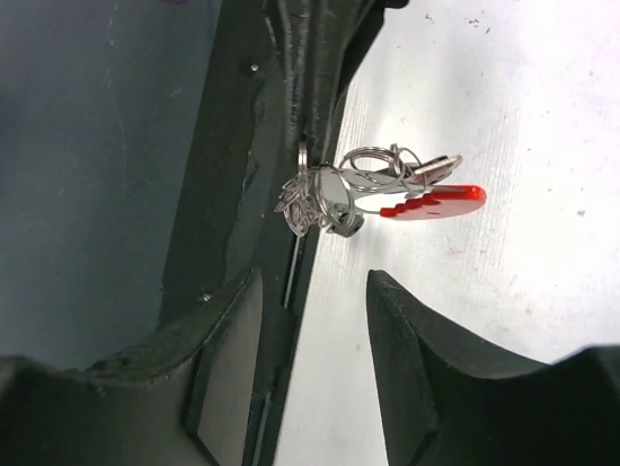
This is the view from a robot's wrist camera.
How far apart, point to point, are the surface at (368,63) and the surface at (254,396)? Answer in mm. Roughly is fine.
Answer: Close to 342 millimetres.
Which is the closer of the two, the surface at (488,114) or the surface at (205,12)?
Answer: The surface at (488,114) is in front.
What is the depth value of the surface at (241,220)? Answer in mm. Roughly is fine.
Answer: Maybe 451 millimetres.
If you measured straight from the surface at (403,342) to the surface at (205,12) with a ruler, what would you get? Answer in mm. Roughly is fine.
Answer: ~500 millimetres
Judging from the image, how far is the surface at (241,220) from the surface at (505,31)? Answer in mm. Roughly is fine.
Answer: I'd say 308 millimetres.
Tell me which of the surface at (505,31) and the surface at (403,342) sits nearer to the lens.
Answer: The surface at (403,342) is nearer the lens.
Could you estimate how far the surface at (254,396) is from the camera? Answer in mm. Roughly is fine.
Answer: The depth is 431 millimetres.
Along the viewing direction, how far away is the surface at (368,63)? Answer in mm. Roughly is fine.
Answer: Its depth is about 431 millimetres.
